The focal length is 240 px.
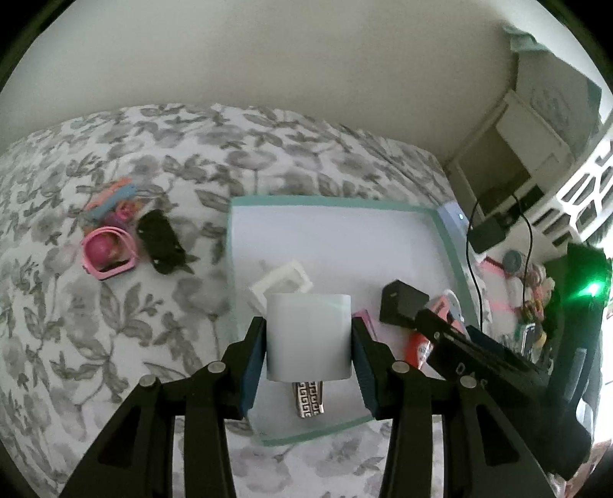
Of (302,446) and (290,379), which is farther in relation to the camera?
(302,446)

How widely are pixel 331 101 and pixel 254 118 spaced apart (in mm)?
171

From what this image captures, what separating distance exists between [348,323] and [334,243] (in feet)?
0.557

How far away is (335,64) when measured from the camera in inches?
12.73

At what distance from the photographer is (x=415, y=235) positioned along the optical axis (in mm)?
318

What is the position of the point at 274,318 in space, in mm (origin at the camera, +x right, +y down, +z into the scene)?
(-15, 26, 109)

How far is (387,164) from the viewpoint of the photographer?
0.381 m

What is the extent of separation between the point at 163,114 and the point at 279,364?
0.445 m

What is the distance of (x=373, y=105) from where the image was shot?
1.320 ft

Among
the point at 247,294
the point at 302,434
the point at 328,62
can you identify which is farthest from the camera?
the point at 328,62

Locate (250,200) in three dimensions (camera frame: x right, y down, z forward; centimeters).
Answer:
(-5.8, -6.7, 23.8)

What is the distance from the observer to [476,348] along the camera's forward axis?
0.105 m

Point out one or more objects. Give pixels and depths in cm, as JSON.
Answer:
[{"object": "pink watch", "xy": [107, 252], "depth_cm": 17.7}, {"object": "white plug adapter", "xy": [308, 337], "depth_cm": 10.6}, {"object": "floral bedcover", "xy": [114, 326], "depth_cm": 17.0}, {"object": "black toy car", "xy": [161, 241], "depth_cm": 19.7}, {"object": "teal-rimmed white tray", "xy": [446, 238], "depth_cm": 30.7}, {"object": "patterned metal strip", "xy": [308, 398], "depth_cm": 18.1}]

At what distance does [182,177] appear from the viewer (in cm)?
25.9

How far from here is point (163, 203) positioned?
237 mm

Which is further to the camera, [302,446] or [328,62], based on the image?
[328,62]

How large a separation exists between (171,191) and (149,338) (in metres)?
0.174

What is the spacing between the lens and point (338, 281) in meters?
0.252
